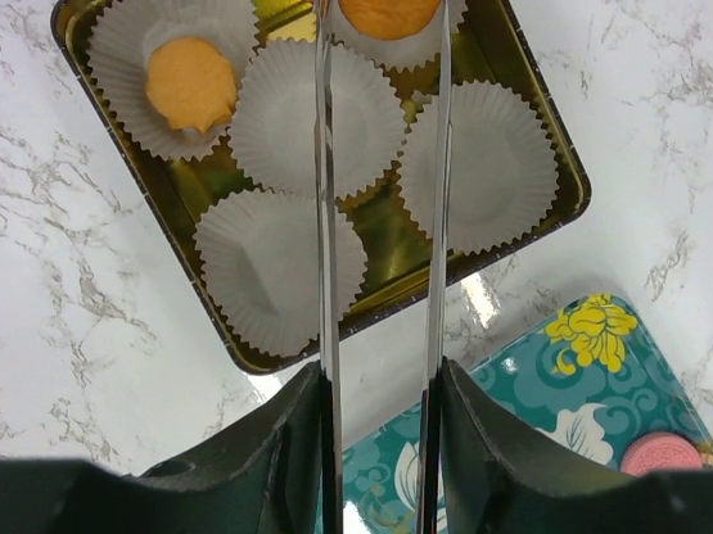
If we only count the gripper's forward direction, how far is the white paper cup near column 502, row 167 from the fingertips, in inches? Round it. 5 inches
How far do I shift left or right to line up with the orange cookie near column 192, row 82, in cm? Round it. left 9 centimeters
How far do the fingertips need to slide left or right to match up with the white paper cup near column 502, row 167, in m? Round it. right 0.06 meters
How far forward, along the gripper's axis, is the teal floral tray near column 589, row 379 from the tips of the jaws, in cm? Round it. 6 centimeters
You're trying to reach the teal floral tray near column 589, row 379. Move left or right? right
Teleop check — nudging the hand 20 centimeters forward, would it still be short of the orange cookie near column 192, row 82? no
